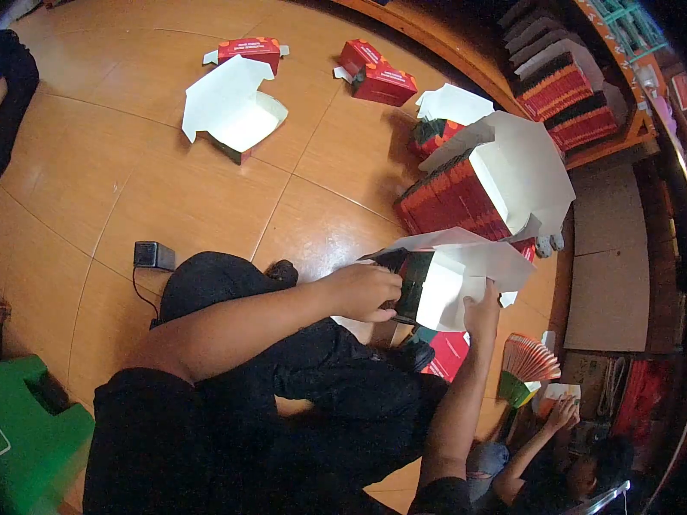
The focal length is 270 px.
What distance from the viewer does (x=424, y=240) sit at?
0.391m

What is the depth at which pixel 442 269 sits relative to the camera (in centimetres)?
53.5

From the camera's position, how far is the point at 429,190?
549mm

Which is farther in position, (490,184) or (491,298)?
(490,184)

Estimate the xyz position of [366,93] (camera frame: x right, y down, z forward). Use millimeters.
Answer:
(80, -513, 713)

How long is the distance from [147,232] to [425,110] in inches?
31.08

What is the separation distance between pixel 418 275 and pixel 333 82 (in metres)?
0.669

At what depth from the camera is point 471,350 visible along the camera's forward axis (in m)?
0.413

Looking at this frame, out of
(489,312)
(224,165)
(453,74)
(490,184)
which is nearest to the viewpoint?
(489,312)

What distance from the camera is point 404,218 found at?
68.0 cm

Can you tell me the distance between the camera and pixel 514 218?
1.600 feet

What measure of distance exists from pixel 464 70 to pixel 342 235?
0.946m

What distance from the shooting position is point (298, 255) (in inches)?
24.03

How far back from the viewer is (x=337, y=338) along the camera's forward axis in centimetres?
51.8

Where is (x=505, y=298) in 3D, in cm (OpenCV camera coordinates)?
(60.3, 14.8, 84.0)

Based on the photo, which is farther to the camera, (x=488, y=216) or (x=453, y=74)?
(x=453, y=74)

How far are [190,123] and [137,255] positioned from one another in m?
0.302

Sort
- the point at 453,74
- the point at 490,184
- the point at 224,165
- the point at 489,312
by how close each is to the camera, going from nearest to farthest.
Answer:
the point at 489,312 → the point at 490,184 → the point at 224,165 → the point at 453,74

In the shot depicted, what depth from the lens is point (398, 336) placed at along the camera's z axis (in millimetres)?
692

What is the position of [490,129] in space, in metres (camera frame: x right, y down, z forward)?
(0.301, -0.258, 0.430)

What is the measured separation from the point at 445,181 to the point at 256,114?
1.569ft

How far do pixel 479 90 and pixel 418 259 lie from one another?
1.036 m

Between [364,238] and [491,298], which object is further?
[364,238]
